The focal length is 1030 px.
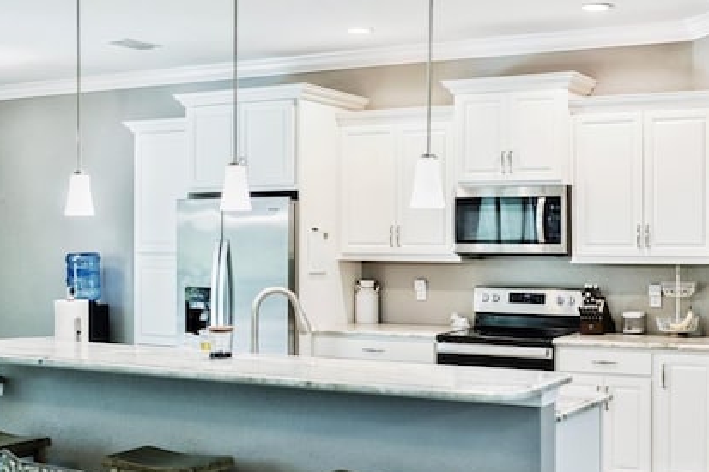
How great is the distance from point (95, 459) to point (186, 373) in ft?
2.57

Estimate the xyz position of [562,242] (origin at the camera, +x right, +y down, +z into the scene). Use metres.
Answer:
(1.18, 0.04, 5.79)

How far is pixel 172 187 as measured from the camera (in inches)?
287

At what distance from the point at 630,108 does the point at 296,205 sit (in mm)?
2072

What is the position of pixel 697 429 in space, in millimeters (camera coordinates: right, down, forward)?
(1777, 1006, 5242)

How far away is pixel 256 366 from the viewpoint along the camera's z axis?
3.51 meters

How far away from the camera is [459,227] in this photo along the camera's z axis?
613cm

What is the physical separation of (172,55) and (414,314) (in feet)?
7.98

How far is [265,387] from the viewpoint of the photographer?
3518 millimetres

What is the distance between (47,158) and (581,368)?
4.93 meters

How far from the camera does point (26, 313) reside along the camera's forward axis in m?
8.58

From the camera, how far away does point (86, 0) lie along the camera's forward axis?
18.3 ft

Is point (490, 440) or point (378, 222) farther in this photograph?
point (378, 222)

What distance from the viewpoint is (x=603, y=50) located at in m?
6.01

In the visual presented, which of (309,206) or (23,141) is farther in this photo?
(23,141)

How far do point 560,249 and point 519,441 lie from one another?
294 cm

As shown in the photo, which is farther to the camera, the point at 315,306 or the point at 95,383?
the point at 315,306

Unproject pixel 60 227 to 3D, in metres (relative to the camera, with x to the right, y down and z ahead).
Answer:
(-2.33, -0.07, 8.41)

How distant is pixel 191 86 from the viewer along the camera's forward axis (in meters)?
7.73

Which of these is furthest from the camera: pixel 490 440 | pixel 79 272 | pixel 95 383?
pixel 79 272

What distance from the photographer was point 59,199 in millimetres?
8445

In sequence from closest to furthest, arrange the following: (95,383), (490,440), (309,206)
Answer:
(490,440) < (95,383) < (309,206)

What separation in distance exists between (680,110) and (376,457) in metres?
3.08
